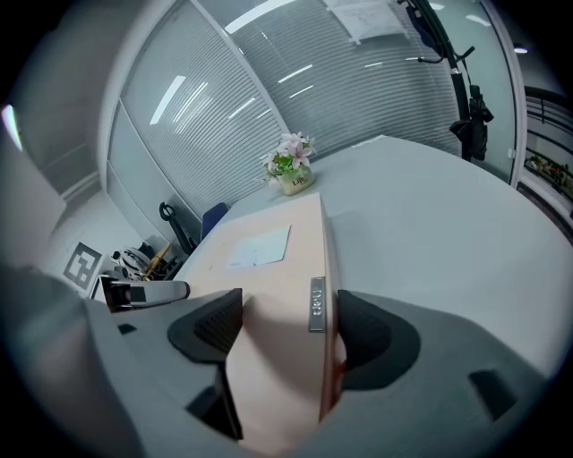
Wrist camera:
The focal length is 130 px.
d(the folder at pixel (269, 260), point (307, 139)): 0.356 m
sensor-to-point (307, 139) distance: 0.338 m
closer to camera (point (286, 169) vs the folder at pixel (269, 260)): The folder at pixel (269, 260)
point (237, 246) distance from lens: 0.143 m
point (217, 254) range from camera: 0.149 m
